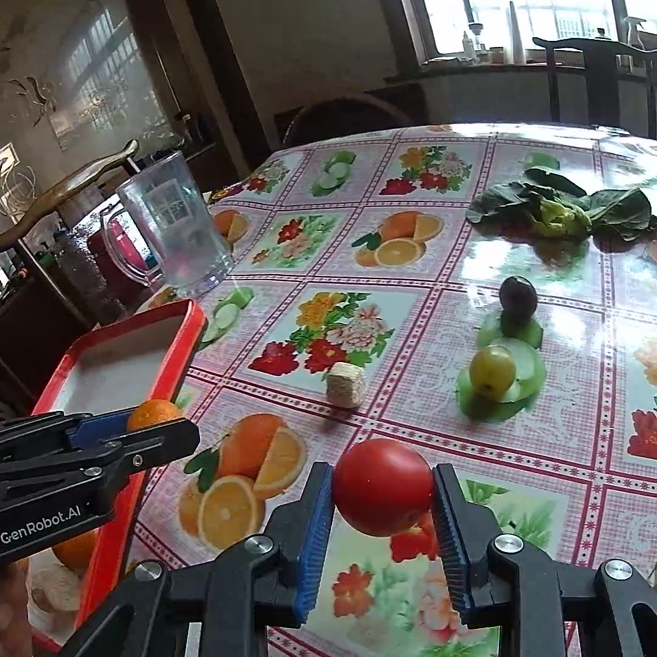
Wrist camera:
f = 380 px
Dragging a cursor across the photo from the left edge to the right edge, which would it pass first, the tomato at (381, 480) or the green fruit at (493, 367)?
The tomato.
Reading the image line by line, starting at the top like a page of text, which of the tomato at (381, 480) or the green fruit at (493, 367) comes earlier?
The green fruit.
Which would a vertical shutter slit moving right-to-left across the frame expose first, the dark fruit at (517, 296) or the tomato at (381, 480)?
The dark fruit.
Starting a slow upward pan at the bottom of the picture, which would a viewer see before the other: the tomato at (381, 480) or the dark fruit at (517, 296)?
The tomato.
With a depth crop keeping only points closer than some threshold, which of the tomato at (381, 480) or the green fruit at (493, 367) could be kept while the other is removed?
The tomato.
Starting at the camera, which would the arm touch after the shorter straight move, the green fruit at (493, 367) or the tomato at (381, 480)?
The tomato.
